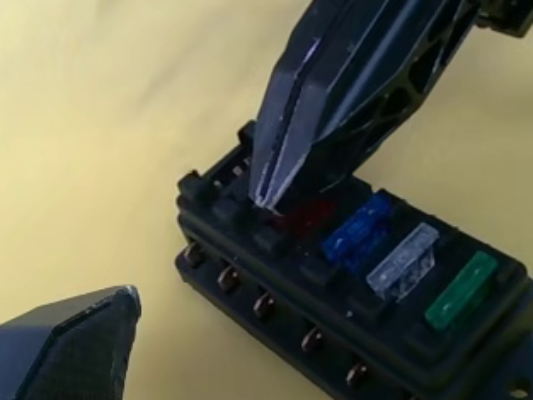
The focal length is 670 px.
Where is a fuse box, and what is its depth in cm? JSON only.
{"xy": [406, 315], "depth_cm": 14.3}
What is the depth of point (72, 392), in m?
0.078
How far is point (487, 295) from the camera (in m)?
0.141
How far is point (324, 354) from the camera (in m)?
0.160
